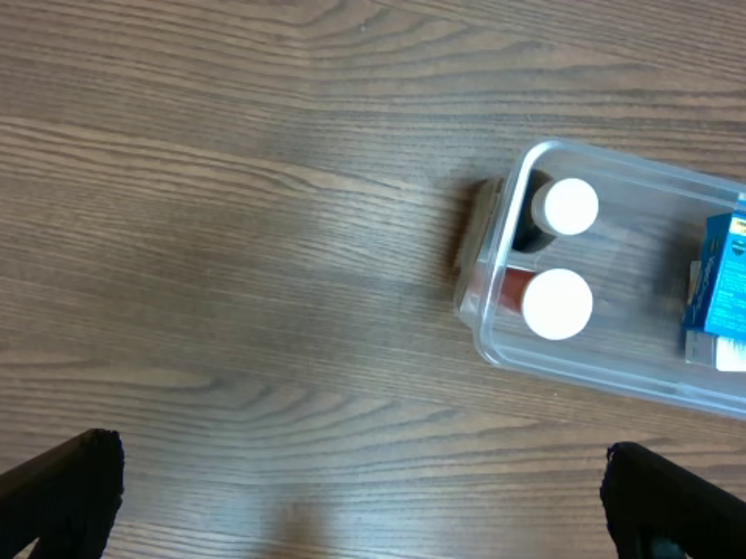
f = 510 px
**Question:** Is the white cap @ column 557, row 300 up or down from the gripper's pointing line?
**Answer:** down

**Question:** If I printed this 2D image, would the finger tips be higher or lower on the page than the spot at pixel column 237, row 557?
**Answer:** higher

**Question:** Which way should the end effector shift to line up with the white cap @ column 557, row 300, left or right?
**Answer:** right

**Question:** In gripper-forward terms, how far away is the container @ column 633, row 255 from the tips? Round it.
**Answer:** about 0.29 metres

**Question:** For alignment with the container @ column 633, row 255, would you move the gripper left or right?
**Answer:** right

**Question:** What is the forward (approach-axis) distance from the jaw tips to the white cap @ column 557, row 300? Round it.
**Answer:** about 0.14 metres

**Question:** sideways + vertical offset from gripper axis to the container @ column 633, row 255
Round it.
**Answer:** 0.21 metres right; 0.08 metres down

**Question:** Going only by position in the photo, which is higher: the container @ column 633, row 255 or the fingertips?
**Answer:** the container @ column 633, row 255

